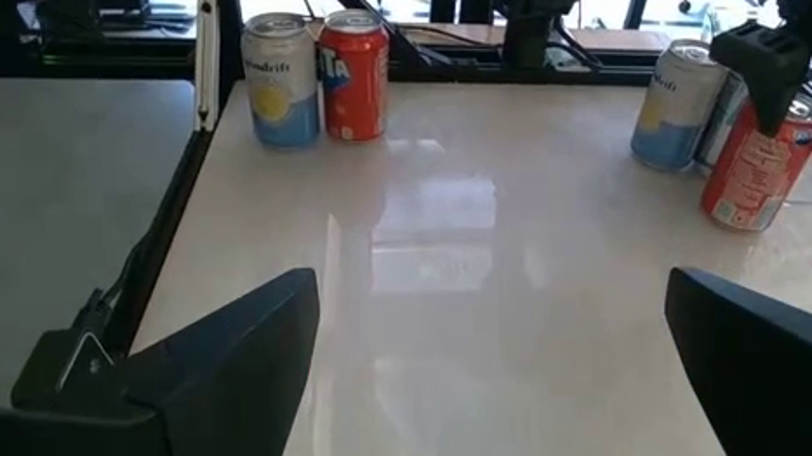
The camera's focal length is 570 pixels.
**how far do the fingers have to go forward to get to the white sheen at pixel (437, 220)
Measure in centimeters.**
In the gripper's forward direction, the gap from the tips to the white sheen at pixel (437, 220) measures 37 centimeters.

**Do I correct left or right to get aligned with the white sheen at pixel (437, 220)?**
For alignment with the white sheen at pixel (437, 220), the direction of travel is left.

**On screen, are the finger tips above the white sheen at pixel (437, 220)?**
No.

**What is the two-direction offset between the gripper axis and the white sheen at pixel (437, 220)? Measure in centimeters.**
In the end effector's frame, pointing the fingers straight at the white sheen at pixel (437, 220) calls for a shift of 2 centimeters to the left and 15 centimeters down.

